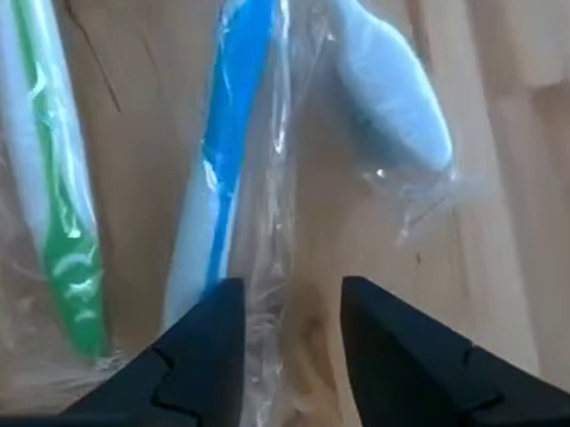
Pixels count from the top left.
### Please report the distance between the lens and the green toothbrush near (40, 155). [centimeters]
10.0

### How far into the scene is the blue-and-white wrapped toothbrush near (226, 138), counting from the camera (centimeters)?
10.3

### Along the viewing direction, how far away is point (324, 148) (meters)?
0.112

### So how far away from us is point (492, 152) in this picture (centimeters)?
11.7

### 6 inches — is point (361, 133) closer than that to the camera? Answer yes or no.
yes

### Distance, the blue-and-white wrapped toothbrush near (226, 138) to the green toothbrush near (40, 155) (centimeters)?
3.6

